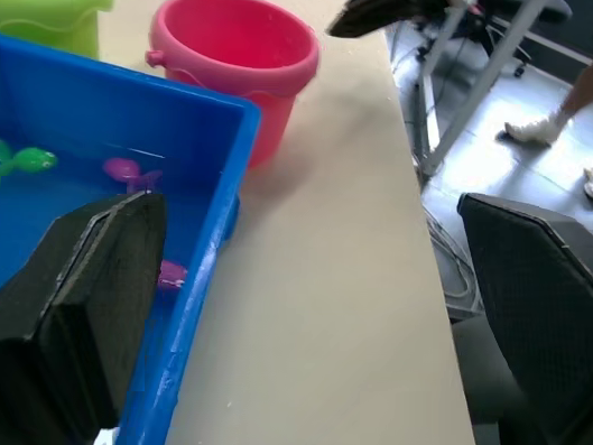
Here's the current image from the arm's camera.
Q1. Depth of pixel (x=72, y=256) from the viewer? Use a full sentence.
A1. In camera coordinates, pixel (x=72, y=256) has a depth of 6.3 cm.

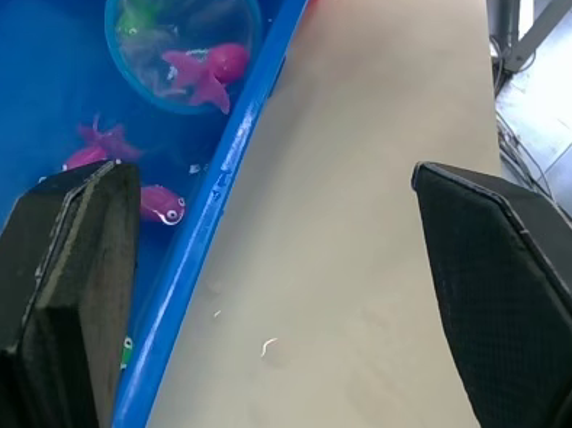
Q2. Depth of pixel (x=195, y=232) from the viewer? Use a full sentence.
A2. In camera coordinates, pixel (x=195, y=232) has a depth of 19.8 cm.

